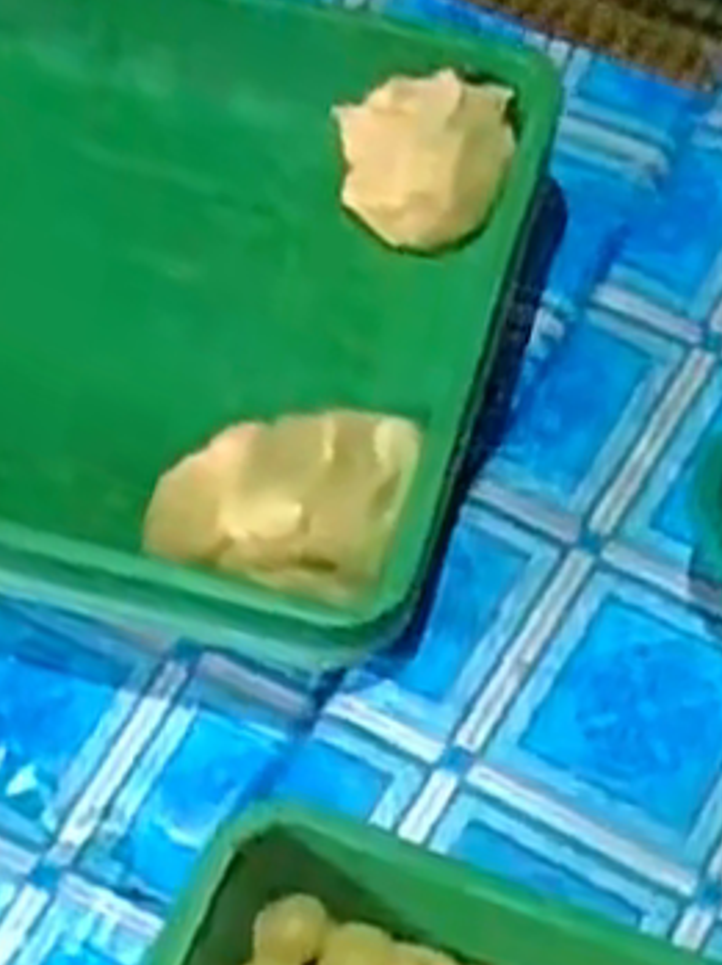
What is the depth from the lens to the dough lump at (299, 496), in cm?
69.3
